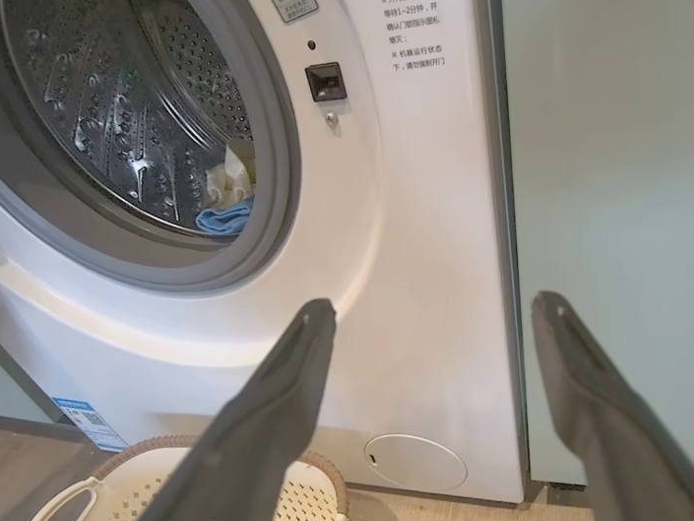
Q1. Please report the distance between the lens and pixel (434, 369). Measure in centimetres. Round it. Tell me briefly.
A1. Along the camera's viewing axis, pixel (434, 369) is 41 centimetres out.

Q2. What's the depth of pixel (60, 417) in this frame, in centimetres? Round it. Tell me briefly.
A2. The range from the camera to pixel (60, 417) is 73 centimetres.

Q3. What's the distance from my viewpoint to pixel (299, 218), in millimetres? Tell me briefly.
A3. Pixel (299, 218) has a depth from the camera of 381 millimetres.

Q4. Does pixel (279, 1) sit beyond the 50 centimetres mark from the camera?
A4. no

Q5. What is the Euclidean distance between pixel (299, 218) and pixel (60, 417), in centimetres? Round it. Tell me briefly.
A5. Between pixel (299, 218) and pixel (60, 417), the distance is 56 centimetres.

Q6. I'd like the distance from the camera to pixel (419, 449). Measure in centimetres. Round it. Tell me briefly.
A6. Pixel (419, 449) lies at roughly 49 centimetres from the camera.

